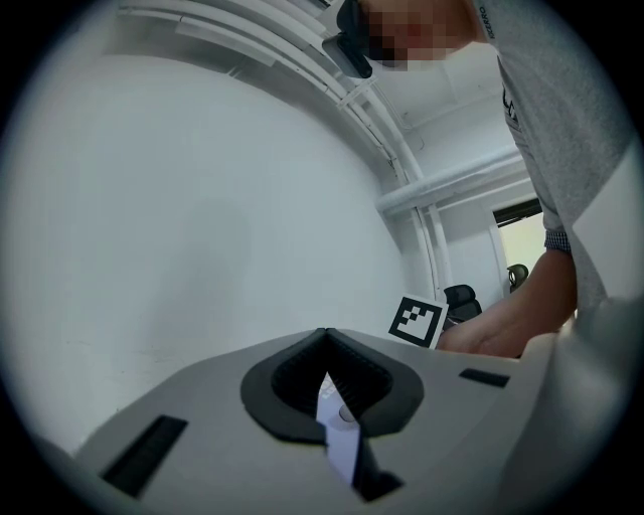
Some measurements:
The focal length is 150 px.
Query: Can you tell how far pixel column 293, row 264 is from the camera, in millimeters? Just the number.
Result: 599
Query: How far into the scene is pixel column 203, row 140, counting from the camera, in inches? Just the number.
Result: 16.4
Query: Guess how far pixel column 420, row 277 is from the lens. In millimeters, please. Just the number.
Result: 1456
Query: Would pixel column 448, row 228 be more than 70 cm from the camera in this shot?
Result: yes
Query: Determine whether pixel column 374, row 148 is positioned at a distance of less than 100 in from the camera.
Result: yes
